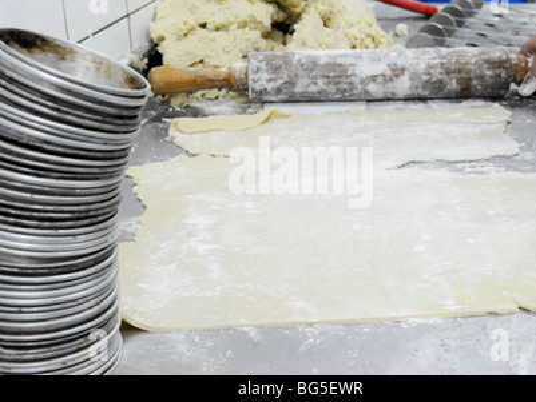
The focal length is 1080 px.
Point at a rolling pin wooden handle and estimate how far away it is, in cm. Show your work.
Position in the image: (197, 79)
Edge pixels: (150, 80), (245, 79)
Size in pixels = √((245 − 150)² + (80 − 79)²) = 95 px
Physical size ≈ 13.8 cm
Distance = focal length × physical size ÷ size in pixels = 1080 × 13.8 ÷ 95 = 156.9 cm
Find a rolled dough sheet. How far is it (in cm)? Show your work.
Position in the image: (362, 131)
Edge pixels: (170, 131), (517, 144)
Size in pixels = √((517 − 170)² + (144 − 131)²) = 347 px
Physical size ≈ 47.5 cm
Distance = focal length × physical size ÷ size in pixels = 1080 × 47.5 ÷ 347 = 147.8 cm
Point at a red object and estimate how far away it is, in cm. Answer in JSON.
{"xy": [405, 3], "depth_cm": 206.7}
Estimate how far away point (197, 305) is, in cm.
110.1
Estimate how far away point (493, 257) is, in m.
1.17
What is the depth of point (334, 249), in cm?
118.6
